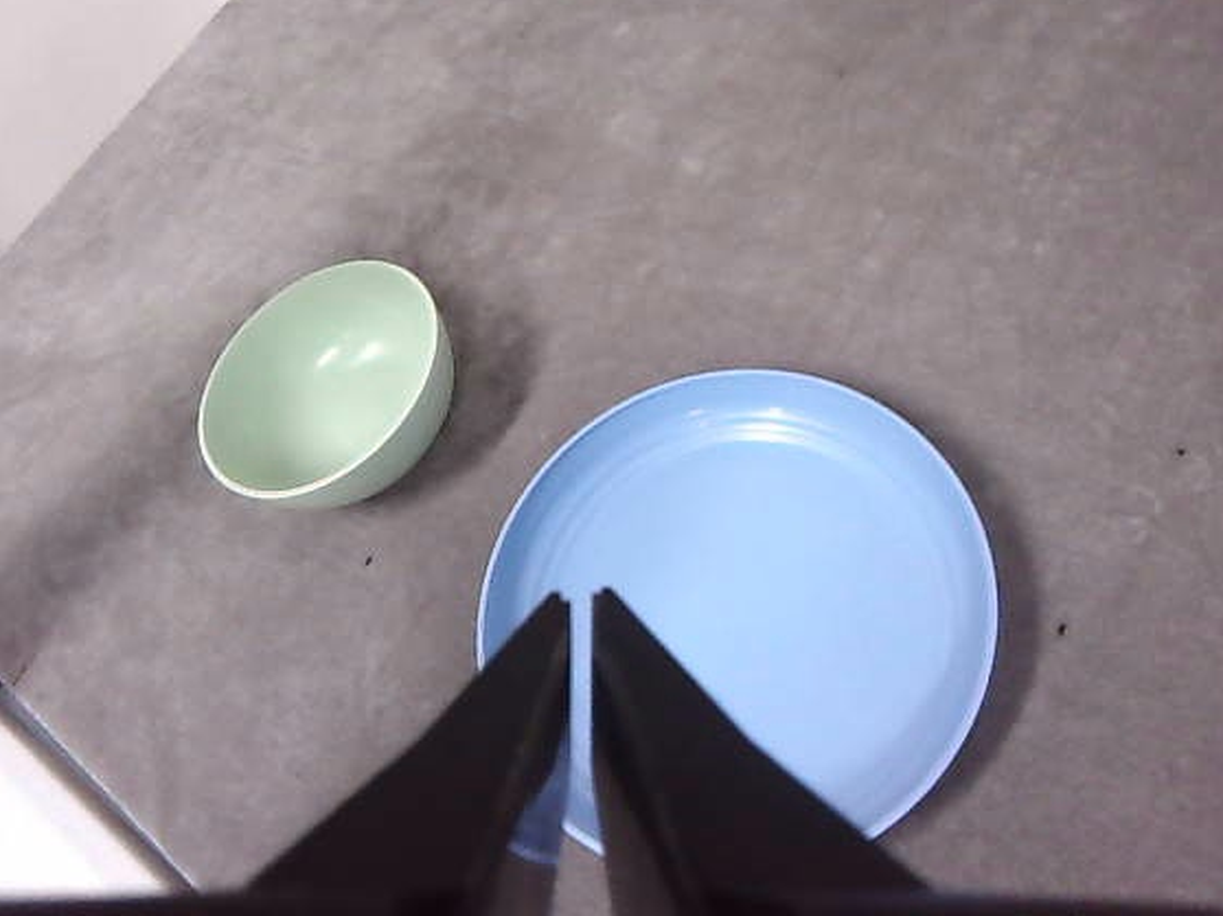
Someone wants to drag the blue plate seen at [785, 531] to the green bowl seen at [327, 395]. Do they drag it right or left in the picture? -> left
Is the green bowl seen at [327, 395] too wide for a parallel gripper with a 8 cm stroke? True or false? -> true
